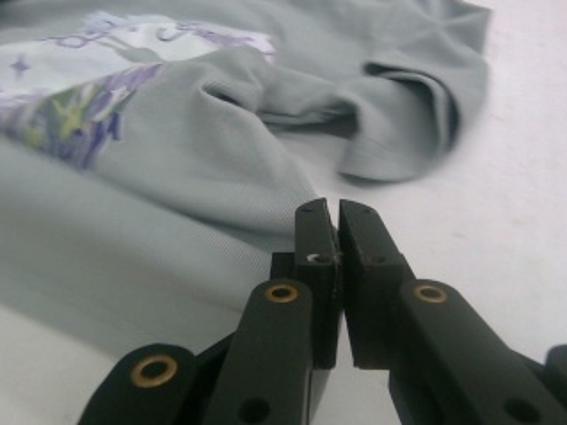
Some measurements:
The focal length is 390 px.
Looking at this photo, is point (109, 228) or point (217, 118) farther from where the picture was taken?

Point (217, 118)

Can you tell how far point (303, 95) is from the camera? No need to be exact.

21 cm

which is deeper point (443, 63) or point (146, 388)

Point (443, 63)

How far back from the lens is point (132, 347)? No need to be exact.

14 cm

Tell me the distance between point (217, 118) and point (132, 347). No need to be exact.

9 cm

